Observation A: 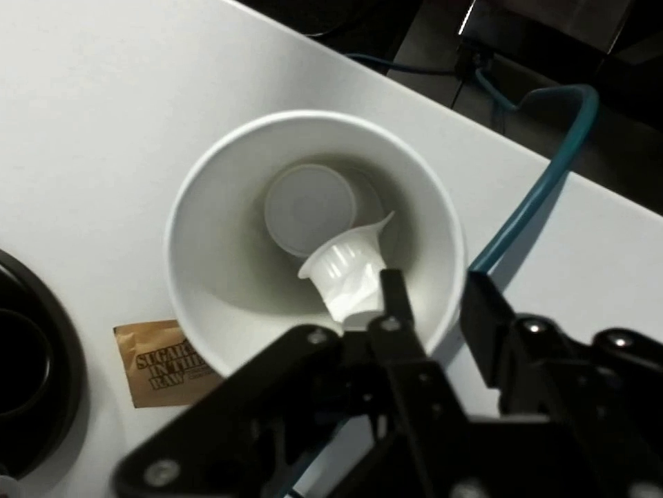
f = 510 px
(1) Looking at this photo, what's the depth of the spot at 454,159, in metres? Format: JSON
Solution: {"value_m": 0.250}
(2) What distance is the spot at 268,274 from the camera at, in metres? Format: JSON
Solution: {"value_m": 0.209}
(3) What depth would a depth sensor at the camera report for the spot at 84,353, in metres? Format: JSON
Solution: {"value_m": 0.282}
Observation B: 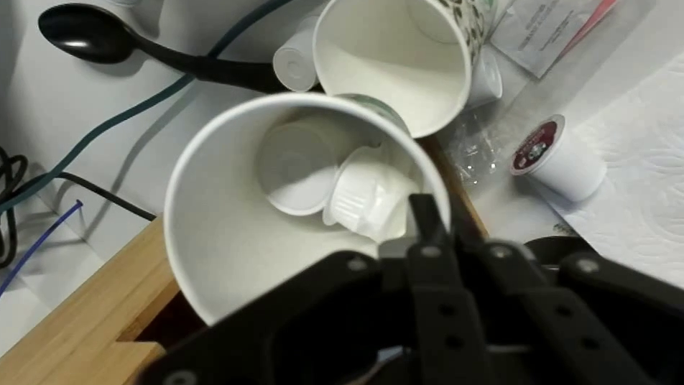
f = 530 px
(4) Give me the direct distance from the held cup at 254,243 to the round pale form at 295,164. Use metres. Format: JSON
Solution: {"value_m": 0.037}
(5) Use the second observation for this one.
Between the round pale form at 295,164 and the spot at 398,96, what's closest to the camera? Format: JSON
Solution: {"value": "round pale form at 295,164"}
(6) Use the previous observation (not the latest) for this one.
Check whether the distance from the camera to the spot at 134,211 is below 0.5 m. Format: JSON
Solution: {"value": true}
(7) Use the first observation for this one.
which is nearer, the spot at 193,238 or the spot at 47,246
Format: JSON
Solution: {"value": "spot at 193,238"}
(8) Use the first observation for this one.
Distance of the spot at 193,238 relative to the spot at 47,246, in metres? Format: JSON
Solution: {"value_m": 0.152}
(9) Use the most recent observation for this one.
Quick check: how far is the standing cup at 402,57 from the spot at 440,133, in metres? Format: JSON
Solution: {"value_m": 0.125}
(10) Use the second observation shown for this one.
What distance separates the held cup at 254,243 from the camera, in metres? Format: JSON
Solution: {"value_m": 0.221}
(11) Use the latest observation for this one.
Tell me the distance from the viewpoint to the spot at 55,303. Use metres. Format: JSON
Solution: {"value_m": 0.817}
